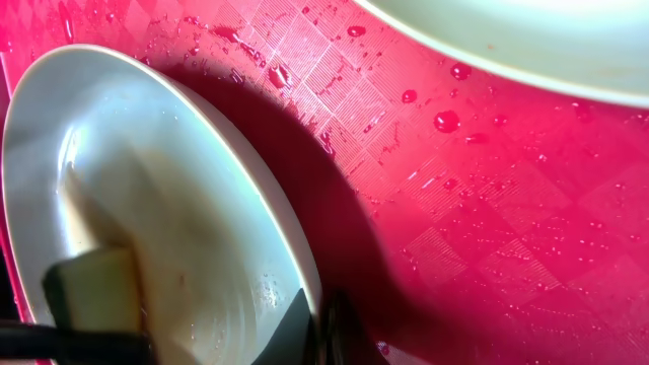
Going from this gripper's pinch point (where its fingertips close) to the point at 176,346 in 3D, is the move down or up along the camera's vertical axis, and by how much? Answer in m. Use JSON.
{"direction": "down", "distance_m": 0.031}

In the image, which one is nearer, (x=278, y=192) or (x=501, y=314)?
(x=501, y=314)

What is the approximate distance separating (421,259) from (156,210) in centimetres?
9.5

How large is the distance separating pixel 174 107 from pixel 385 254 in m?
0.079

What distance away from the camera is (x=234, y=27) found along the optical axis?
0.095 metres

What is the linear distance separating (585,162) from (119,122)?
0.140 meters

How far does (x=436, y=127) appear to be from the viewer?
73mm

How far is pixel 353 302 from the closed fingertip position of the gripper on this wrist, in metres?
0.009

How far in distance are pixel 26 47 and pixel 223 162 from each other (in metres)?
0.139

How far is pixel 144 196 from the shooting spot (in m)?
0.123

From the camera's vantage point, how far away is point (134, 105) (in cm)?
11.5

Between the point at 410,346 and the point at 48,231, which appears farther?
the point at 48,231

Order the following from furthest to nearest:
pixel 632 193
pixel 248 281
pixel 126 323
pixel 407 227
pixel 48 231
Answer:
pixel 48 231 > pixel 126 323 > pixel 248 281 > pixel 407 227 > pixel 632 193

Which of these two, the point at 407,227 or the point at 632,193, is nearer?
the point at 632,193

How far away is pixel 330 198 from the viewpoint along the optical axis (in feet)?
0.295

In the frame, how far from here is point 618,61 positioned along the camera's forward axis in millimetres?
50

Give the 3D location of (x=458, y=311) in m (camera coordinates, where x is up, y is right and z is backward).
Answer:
(-0.031, 0.033, -0.078)

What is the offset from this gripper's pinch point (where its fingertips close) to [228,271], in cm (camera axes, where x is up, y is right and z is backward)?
(0.5, -3.1, -1.5)

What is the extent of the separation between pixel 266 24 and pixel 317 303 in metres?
0.075

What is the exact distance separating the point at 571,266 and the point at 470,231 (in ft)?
0.064

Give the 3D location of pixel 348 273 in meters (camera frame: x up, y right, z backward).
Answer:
(-0.026, 0.007, -0.092)

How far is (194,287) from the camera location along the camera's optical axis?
12.0 cm

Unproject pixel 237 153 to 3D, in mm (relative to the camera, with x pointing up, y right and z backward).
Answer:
(8, -23, -91)

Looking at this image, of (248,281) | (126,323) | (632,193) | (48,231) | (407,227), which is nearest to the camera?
(632,193)

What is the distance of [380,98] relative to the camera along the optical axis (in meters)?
0.078

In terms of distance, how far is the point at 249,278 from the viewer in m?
0.106

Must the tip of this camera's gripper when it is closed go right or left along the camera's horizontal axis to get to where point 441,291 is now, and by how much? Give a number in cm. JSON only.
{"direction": "right", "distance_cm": 2.9}
